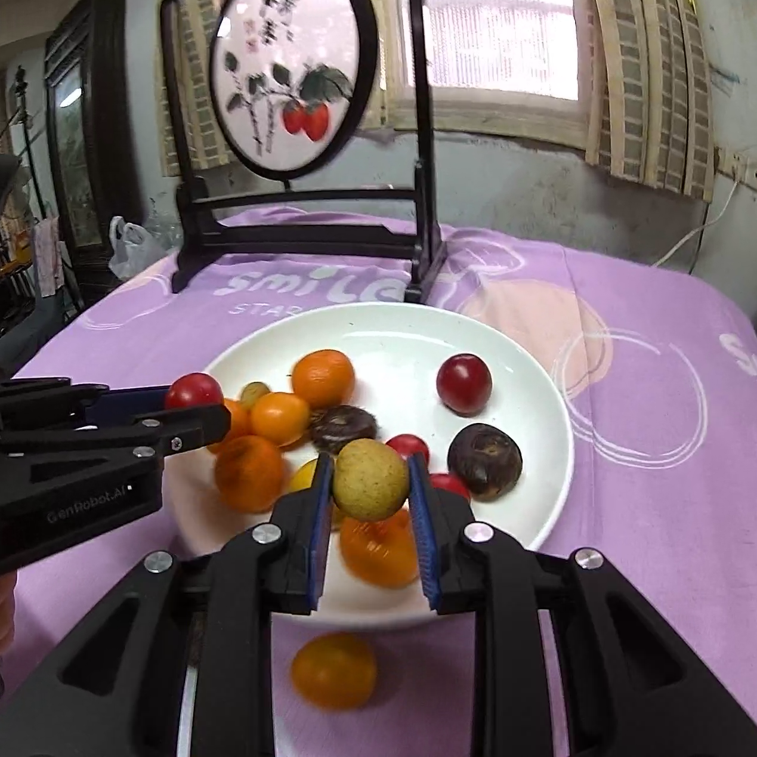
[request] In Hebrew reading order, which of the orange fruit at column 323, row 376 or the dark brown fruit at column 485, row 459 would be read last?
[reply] the orange fruit
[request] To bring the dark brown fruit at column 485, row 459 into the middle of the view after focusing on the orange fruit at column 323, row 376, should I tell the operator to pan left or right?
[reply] right
